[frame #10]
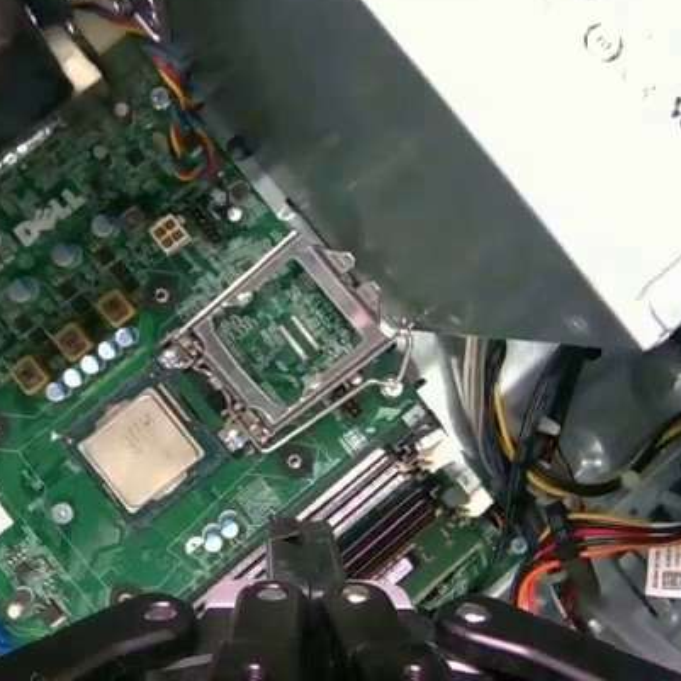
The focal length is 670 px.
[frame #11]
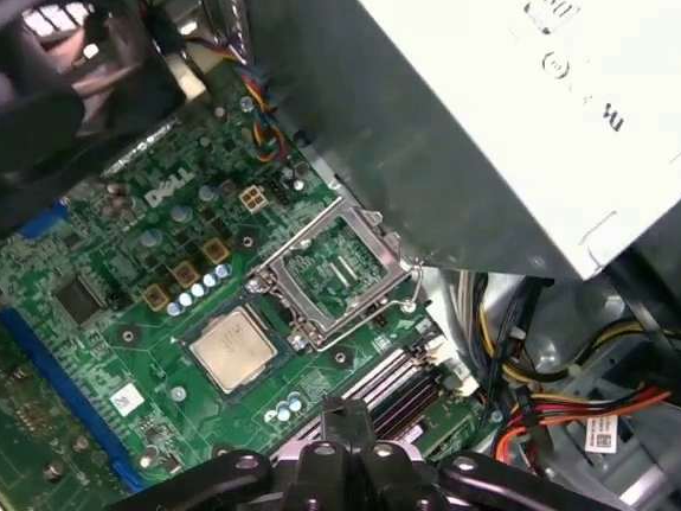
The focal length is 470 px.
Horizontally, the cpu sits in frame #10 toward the left.
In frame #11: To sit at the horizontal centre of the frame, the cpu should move right.
